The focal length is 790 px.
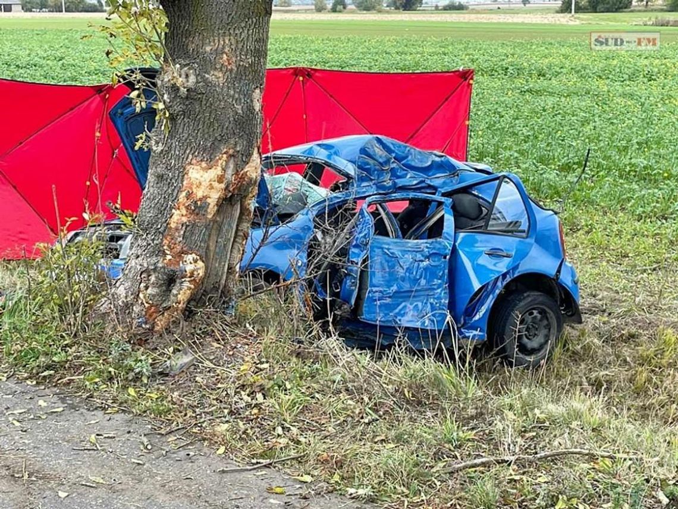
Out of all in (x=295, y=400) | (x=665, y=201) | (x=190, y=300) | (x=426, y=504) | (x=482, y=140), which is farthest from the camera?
(x=482, y=140)

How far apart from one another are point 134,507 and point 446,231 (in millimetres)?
3500

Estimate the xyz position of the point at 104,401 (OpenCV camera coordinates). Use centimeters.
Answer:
(-135, 85, 455)

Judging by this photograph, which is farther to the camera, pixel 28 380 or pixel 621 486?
pixel 28 380

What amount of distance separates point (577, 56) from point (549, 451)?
39645mm

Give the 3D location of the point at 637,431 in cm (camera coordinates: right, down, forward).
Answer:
(167, 99, 442)

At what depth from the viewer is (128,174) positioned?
354 inches

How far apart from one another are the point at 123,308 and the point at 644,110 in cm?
1737

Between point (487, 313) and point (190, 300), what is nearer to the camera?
point (190, 300)

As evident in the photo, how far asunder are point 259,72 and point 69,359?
219 cm

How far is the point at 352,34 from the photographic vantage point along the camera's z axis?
218 feet

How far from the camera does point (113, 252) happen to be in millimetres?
6406

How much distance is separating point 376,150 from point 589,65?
99.7 feet

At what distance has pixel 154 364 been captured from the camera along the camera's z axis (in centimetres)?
489

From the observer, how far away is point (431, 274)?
20.1ft

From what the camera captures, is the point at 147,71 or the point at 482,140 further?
the point at 482,140

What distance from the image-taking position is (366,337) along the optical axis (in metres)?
6.25

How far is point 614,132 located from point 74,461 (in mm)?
14220

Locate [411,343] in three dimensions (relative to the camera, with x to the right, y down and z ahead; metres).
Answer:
(0.56, 0.69, 6.15)

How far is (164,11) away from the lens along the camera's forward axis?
4.98 m

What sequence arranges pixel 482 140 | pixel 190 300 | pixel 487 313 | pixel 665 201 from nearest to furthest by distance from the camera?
pixel 190 300, pixel 487 313, pixel 665 201, pixel 482 140

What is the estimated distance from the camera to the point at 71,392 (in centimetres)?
468

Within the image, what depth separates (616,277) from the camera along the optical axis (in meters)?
8.51
